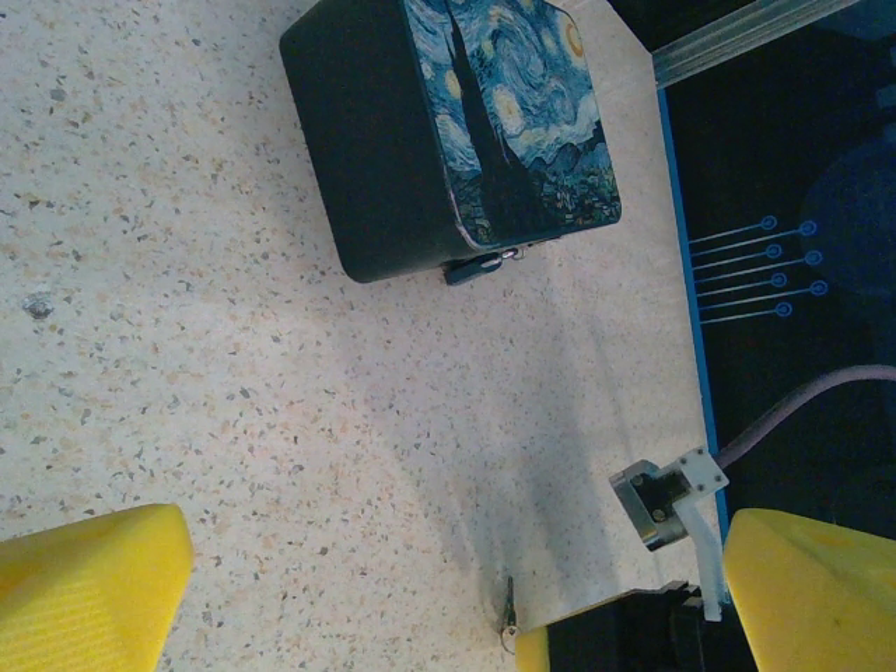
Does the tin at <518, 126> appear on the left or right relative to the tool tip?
Easy: right.
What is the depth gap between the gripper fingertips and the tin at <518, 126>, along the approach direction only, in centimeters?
About 20.5 cm.
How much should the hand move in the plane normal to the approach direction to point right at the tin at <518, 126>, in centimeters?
It's 2.8 cm right and 4.4 cm up.
